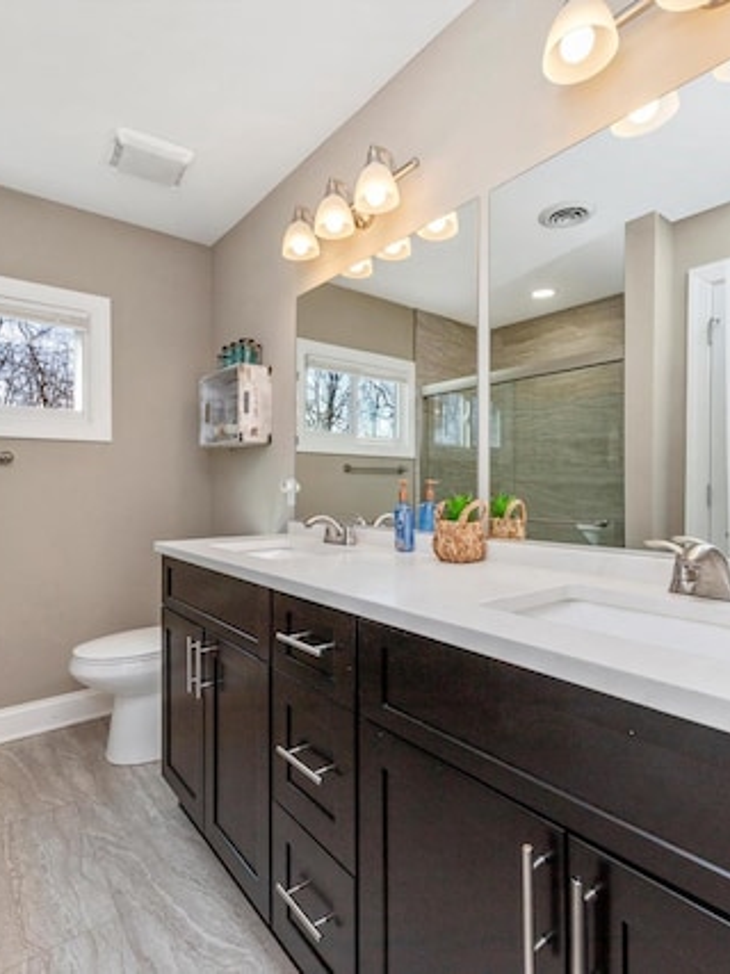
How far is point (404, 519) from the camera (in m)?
1.72
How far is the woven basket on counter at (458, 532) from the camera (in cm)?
148.0
